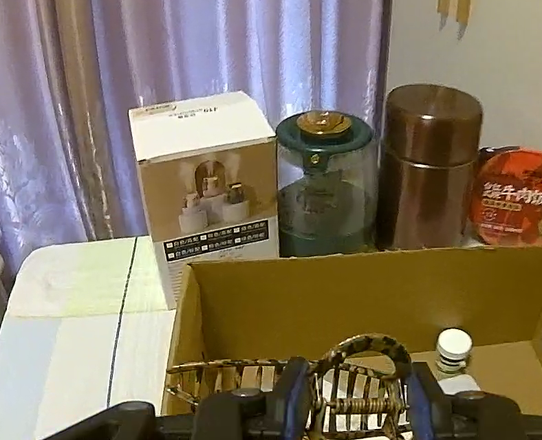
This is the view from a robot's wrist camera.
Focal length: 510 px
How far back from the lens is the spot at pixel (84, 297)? 0.562 m.
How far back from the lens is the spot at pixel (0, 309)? 1.443 m.
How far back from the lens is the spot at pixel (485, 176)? 0.570 m.
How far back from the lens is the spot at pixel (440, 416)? 0.101 m.
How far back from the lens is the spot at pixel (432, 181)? 0.528 m.
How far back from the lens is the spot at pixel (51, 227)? 1.544 m.
